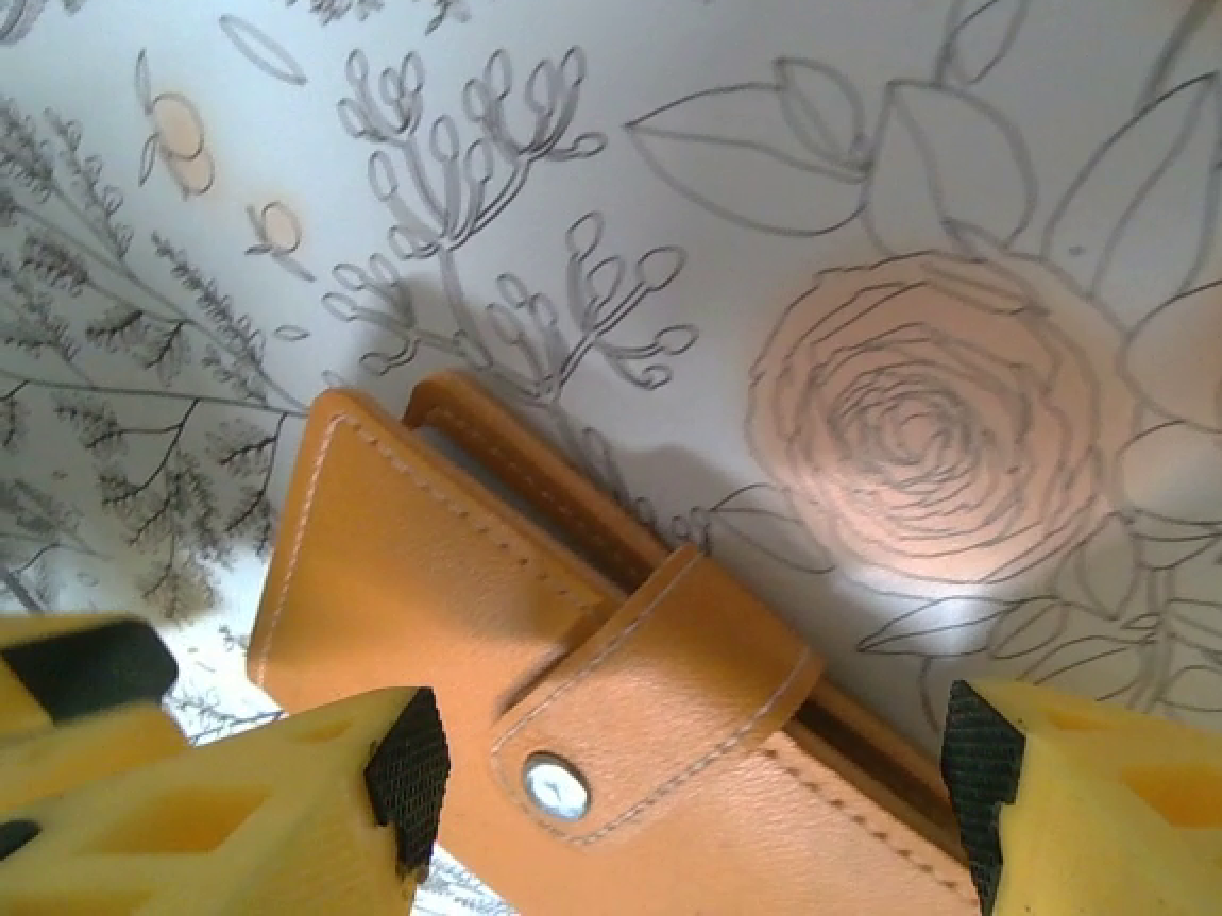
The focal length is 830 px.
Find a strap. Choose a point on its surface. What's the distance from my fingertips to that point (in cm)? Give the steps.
Where the fingertips would meet: at (696, 721), depth ~ 9.3 cm
Strap: at (687, 681), depth ~ 9.2 cm
Ahead = object depth - fingertip depth = 9.2 - 9.3 = -0.1 cm
Right of the fingertips ~ -0.1 cm
Down from the fingertips ~ -0.5 cm
Distance = sqrt(ahead**2 + right**2 + down**2) = sqrt((-0.1)**2 + (-0.1)**2 + (-0.5)**2) = 0.5 cm
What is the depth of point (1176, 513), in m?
0.08
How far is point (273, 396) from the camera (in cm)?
12.9
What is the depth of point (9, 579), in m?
0.20
